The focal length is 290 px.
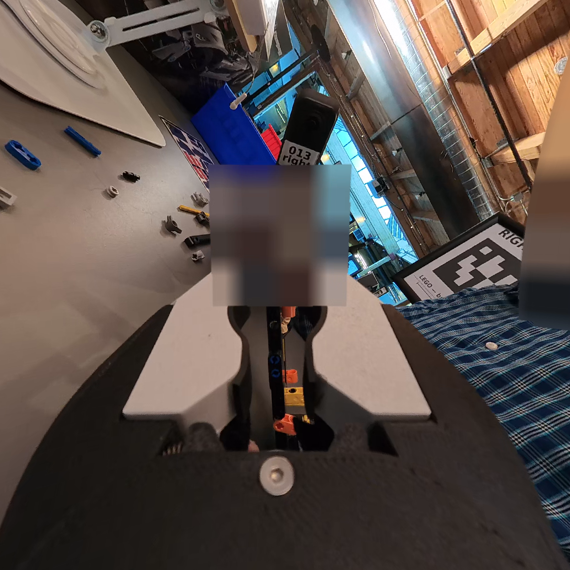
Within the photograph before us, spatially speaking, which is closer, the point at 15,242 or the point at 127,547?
the point at 127,547

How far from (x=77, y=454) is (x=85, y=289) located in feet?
0.364

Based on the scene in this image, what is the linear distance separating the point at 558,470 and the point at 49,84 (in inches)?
17.33

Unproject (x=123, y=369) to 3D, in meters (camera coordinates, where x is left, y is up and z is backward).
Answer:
(0.041, -0.021, -0.072)

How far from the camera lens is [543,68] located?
2810 mm

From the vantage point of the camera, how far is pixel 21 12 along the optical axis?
0.670ft

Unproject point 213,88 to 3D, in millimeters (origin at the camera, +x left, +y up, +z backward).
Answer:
(154, 423, -596)

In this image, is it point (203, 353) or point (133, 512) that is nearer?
point (133, 512)

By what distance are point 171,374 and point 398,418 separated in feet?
0.177

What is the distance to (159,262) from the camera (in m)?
0.214

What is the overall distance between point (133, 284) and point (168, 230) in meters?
0.090

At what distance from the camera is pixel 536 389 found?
23.3cm

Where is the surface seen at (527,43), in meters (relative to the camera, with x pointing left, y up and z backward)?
(-2.389, 2.392, -2.798)

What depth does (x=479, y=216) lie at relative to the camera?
3836 millimetres

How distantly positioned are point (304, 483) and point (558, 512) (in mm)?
236

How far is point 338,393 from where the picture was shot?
0.222 feet

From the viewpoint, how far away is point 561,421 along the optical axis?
8.23 inches

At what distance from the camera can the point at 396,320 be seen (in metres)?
0.089

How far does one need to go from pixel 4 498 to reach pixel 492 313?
1.443ft

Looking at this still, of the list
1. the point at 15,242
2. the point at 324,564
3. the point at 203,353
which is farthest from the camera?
the point at 15,242

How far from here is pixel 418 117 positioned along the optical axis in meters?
3.832

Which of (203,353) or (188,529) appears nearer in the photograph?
(188,529)

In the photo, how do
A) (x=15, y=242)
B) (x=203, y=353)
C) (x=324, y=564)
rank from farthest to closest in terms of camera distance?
(x=15, y=242) > (x=203, y=353) > (x=324, y=564)
